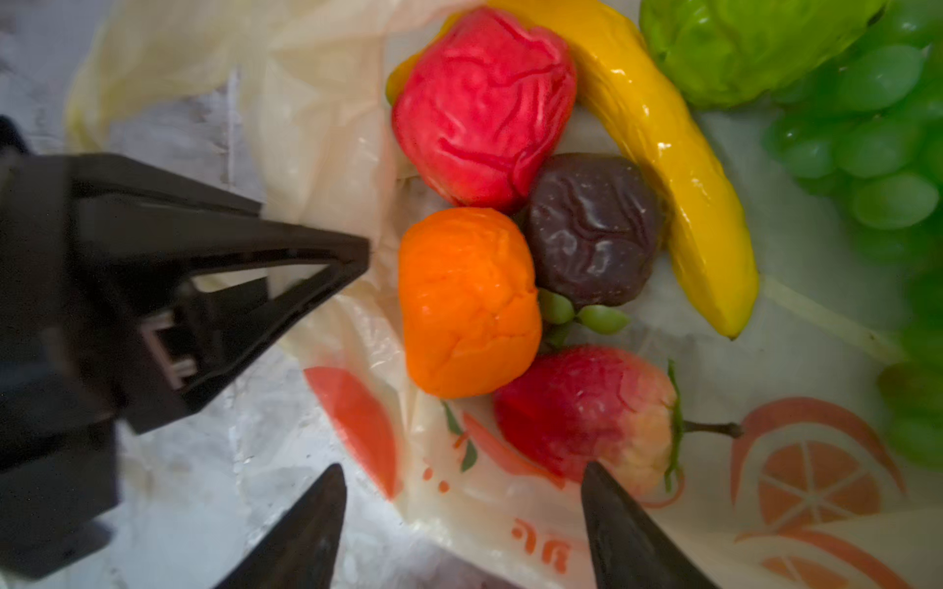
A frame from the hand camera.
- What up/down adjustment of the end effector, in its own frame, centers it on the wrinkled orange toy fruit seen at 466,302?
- 4.1 centimeters up
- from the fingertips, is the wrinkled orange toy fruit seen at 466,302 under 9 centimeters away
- yes
